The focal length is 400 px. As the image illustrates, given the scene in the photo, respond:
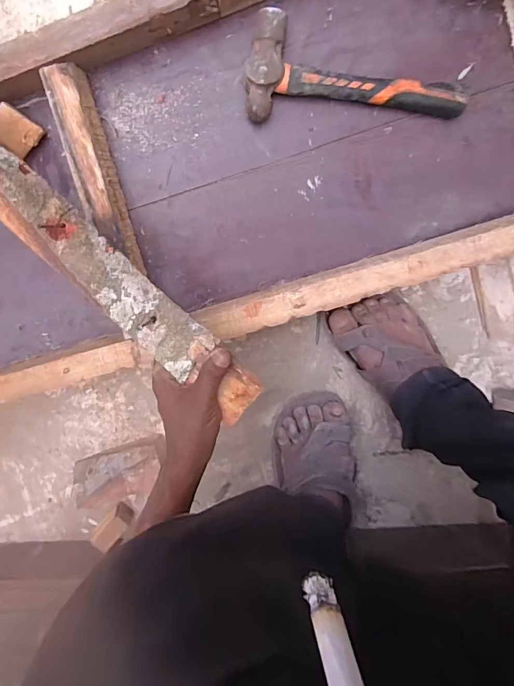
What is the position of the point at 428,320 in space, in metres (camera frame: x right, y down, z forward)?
(0.224, -0.040, 0.568)

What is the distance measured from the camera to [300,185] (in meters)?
0.49

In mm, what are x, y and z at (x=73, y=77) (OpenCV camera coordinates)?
(-218, -315, 399)

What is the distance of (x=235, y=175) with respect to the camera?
1.575 feet

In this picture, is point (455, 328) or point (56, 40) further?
point (455, 328)

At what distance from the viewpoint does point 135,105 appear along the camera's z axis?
0.45 metres

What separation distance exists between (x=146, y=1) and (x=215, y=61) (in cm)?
10.1

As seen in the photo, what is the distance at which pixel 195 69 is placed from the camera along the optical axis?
1.432ft

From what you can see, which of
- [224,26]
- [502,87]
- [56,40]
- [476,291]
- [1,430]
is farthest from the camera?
[1,430]

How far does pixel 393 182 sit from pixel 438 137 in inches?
2.87

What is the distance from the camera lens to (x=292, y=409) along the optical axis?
602 millimetres

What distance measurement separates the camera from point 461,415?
0.43 metres

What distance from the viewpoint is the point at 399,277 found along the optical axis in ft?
1.57

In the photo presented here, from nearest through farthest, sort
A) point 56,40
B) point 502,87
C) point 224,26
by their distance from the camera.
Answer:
point 56,40
point 224,26
point 502,87

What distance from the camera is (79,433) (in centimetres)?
62.4

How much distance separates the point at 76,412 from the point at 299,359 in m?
0.35

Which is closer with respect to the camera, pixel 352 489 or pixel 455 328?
pixel 455 328

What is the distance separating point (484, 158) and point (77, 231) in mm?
488

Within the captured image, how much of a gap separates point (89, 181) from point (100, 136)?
0.210 feet

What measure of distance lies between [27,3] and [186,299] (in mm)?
445

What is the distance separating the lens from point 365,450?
635 mm

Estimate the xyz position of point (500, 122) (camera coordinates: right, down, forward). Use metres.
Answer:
(0.288, -0.269, 0.472)

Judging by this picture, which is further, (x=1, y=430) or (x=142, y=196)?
(x=1, y=430)
